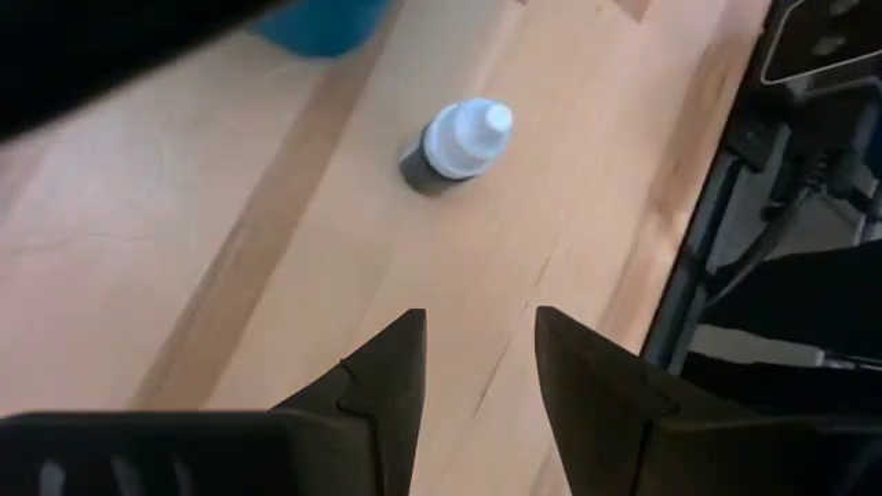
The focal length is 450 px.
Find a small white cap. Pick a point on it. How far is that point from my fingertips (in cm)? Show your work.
Where the fingertips would meet: at (485, 330), depth: about 11.0 cm
Small white cap: at (466, 138), depth: about 10.3 cm
Ahead = object depth - fingertip depth = 10.3 - 11.0 = -0.7 cm
Right of the fingertips: about -0.5 cm
Down from the fingertips: about -4.5 cm
Straight-line distance = sqrt(ahead^2 + right^2 + down^2) = sqrt((-0.7)^2 + (-0.5)^2 + (-4.5)^2) = 4.6 cm
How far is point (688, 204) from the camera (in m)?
0.182
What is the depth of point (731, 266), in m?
0.178
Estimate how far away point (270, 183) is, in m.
0.127
